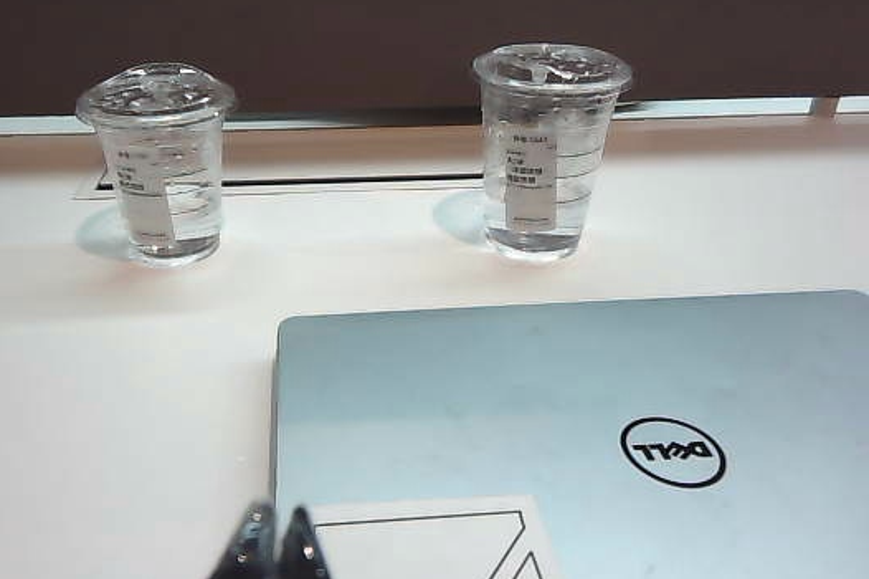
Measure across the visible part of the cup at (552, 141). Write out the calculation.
Real size ≈ 14.1 cm
Edge pixels: (552, 43), (552, 258)
Size in the image = 258 − 43 = 215 px
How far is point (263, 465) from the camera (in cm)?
33.6
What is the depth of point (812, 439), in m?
0.319
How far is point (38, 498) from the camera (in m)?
0.320
